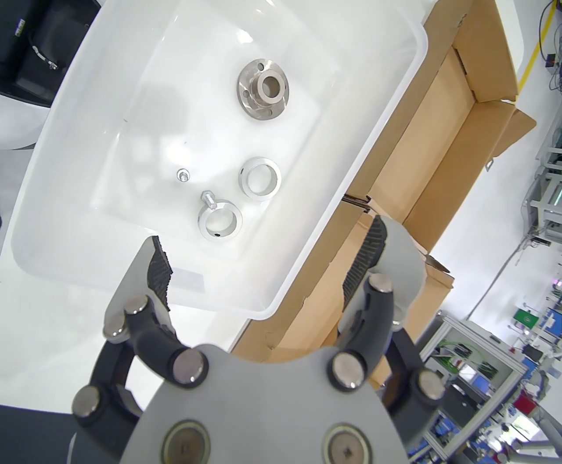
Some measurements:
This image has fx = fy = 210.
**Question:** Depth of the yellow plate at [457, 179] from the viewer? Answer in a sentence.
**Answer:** I don't see any yellow plate in this image.

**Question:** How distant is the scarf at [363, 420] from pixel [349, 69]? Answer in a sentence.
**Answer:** The camera can't see the scarf from here.

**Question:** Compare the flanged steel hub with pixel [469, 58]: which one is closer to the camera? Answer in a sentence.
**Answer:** The flanged steel hub is closest.

